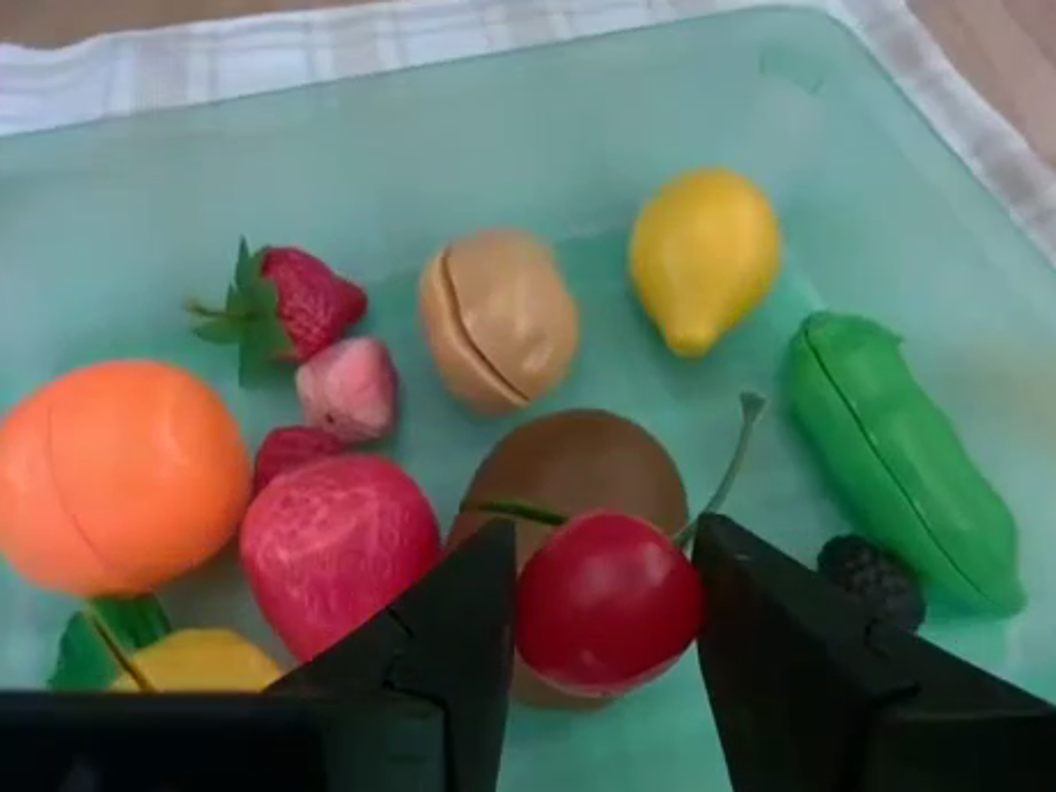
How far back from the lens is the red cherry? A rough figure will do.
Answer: 9 centimeters
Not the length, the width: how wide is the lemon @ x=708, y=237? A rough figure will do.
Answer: 5 centimeters
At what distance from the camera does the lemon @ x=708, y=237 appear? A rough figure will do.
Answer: 20 centimeters
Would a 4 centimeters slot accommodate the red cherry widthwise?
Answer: yep
